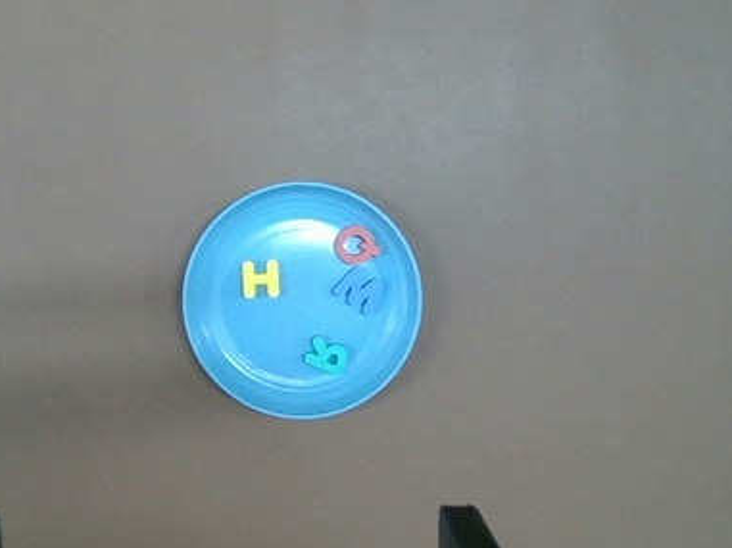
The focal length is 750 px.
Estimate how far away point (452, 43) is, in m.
0.617
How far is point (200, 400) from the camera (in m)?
0.647
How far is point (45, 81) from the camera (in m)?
0.628
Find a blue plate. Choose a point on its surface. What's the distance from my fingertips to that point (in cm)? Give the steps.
Where the fingertips would meet: at (222, 518), depth ≈ 16.4 cm
Blue plate: at (229, 345), depth ≈ 63.6 cm
Forward = object depth − fingertip depth = 63.6 − 16.4 = 47.2 cm
Right of the fingertips ≈ -2.5 cm
Down from the fingertips ≈ 2.4 cm
Distance = √(forward² + right² + down²) = √(47.2² + (-2.5)² + 2.4²) = 47.3 cm
